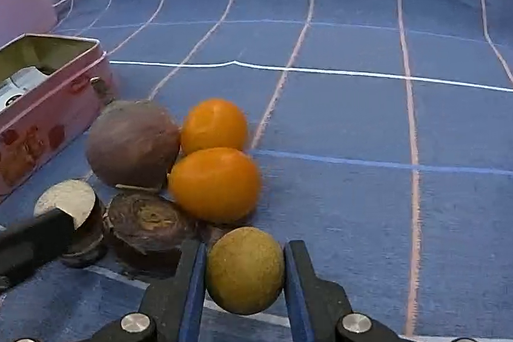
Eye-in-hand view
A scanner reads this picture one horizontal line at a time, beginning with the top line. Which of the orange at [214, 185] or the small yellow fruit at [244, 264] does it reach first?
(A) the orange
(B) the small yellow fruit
(A)
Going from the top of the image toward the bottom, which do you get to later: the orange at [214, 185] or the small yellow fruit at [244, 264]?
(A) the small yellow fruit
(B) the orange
(A)
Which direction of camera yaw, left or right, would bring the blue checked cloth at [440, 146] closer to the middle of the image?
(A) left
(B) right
(B)
